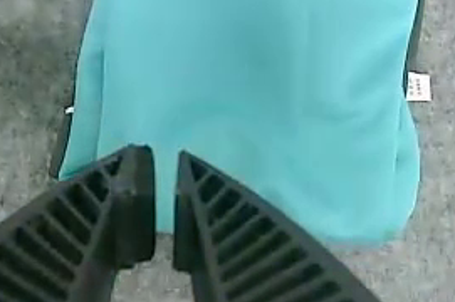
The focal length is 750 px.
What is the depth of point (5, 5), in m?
0.33
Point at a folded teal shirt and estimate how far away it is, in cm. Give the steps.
Position in the image: (259, 49)
Opposite edges: (90, 7), (412, 56)
Size in the image = √((412 - 90)² + (56 - 7)²) = 326 px
Actual size ≈ 14.7 cm
Distance from the camera = focal length · actual size / size in the image = 750 · 14.7 / 326 = 33.8 cm
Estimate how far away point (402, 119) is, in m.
0.34
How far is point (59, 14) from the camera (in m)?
0.34
